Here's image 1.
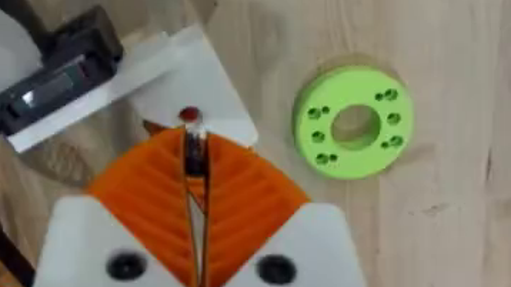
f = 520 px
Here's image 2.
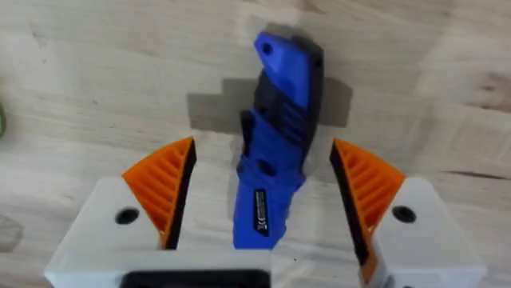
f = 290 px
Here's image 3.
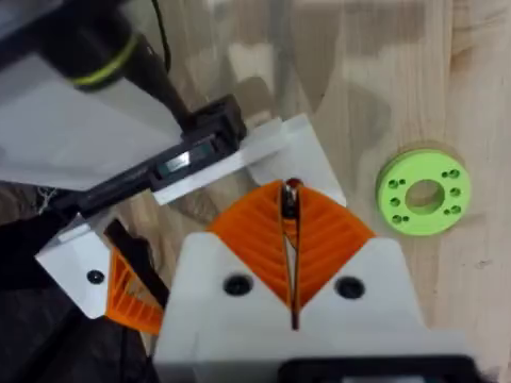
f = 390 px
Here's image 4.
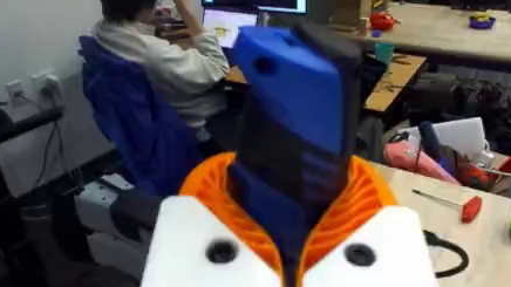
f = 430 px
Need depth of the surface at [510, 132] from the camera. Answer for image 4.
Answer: Approx. 237.1 cm
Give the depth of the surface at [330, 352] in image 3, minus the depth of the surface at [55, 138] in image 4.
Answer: -227.1 cm
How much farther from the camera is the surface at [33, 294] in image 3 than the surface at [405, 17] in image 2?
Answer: 174.3 cm
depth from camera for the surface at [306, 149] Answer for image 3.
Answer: Approx. 20.0 cm
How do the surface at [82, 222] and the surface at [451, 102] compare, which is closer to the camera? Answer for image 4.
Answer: The surface at [82, 222]
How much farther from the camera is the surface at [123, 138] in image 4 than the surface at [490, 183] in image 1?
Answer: 115.6 cm
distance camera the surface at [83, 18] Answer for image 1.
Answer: Approx. 21.6 cm
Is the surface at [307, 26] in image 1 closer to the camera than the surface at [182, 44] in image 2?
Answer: No
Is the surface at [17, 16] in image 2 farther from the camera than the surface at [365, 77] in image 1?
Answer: No
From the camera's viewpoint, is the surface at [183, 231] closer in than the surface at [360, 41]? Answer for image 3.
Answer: No
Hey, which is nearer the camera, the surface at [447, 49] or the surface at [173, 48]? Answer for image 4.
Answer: The surface at [173, 48]
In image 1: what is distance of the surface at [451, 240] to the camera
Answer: Approx. 48.4 cm
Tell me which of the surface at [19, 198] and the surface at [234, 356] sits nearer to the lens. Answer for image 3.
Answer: The surface at [234, 356]
